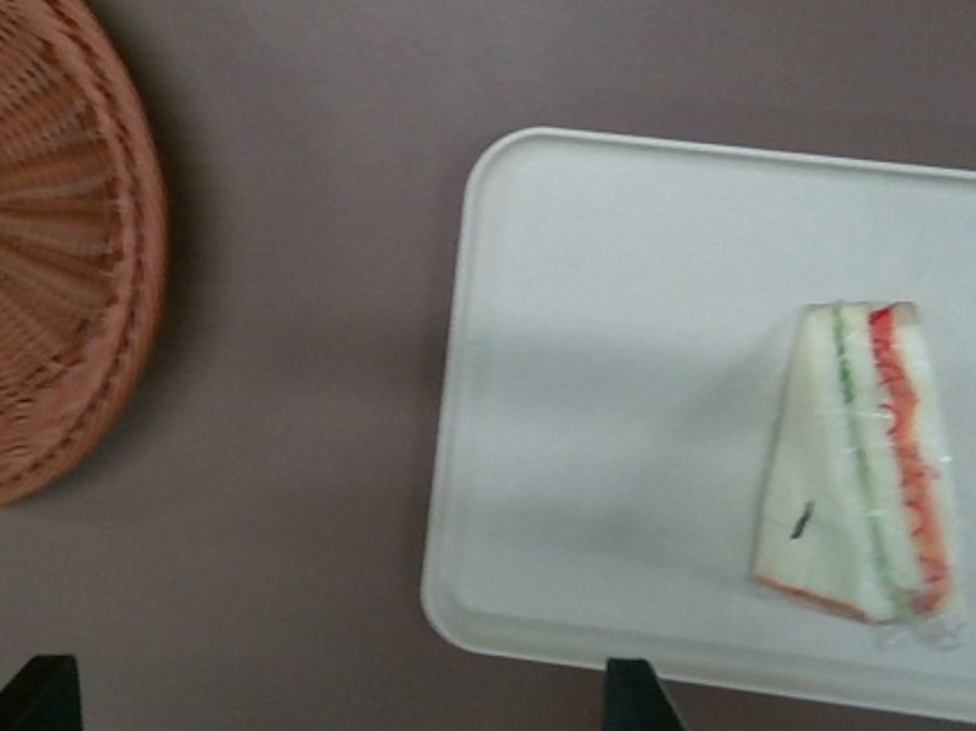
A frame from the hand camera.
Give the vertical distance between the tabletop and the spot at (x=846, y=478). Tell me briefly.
The spot at (x=846, y=478) is 5.1 cm above the tabletop.
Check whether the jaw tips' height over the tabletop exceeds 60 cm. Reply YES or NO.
NO
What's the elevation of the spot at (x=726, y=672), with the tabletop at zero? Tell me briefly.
Measured up from the tabletop, the spot at (x=726, y=672) is at 0.0 cm.
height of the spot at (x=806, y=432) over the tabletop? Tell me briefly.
Measured up from the tabletop, the spot at (x=806, y=432) is at 2.0 cm.
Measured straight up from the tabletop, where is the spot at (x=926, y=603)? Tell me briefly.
The spot at (x=926, y=603) is 9.5 cm above the tabletop.
